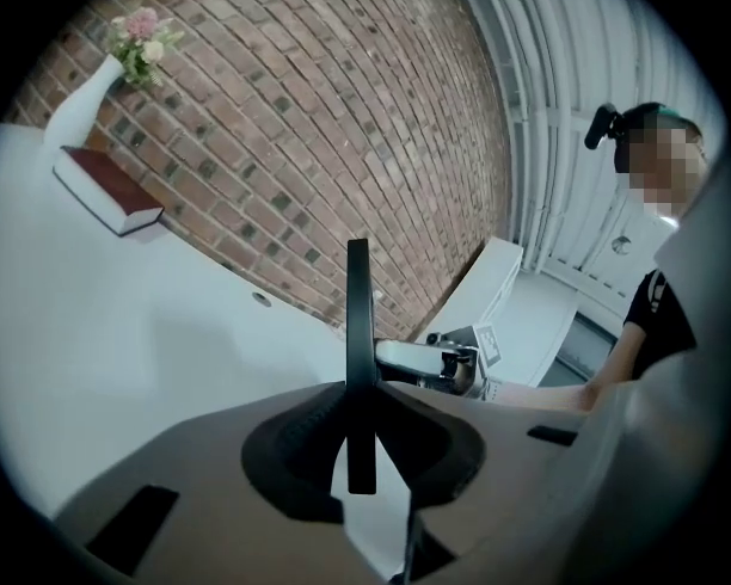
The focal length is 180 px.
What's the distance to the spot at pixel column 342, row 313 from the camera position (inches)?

29.9 in

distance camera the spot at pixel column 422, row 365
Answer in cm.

17.2 cm

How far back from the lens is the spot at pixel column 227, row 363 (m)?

0.199 m

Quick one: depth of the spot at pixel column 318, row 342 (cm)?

49.8 cm

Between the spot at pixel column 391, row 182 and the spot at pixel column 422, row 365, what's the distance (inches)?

24.6 in

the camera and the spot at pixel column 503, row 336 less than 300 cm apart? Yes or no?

Yes

